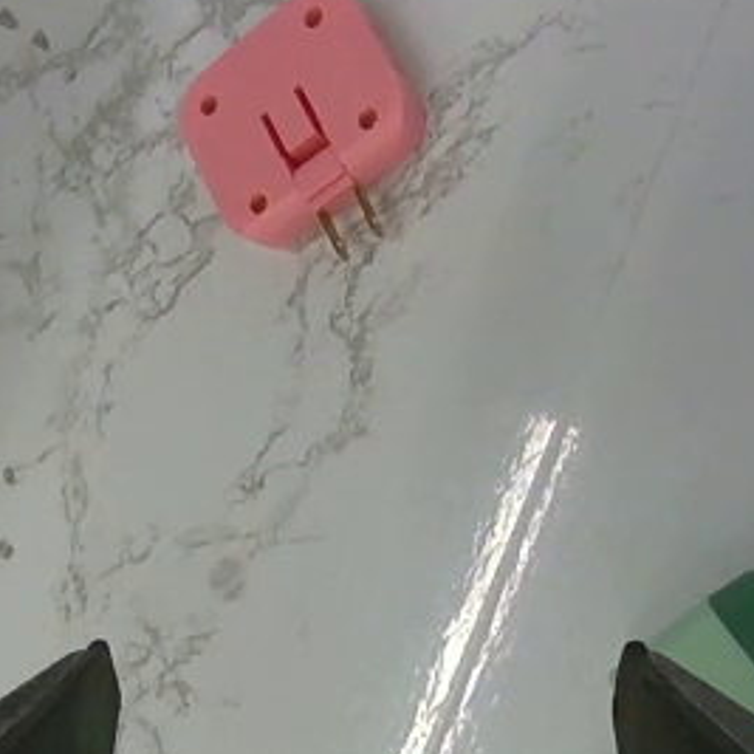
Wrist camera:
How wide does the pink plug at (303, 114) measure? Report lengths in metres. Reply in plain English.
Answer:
To fit around the pink plug at (303, 114), the fingers should spread 0.065 meters.
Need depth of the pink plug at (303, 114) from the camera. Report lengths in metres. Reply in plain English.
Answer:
The depth at the pink plug at (303, 114) is 0.310 meters.
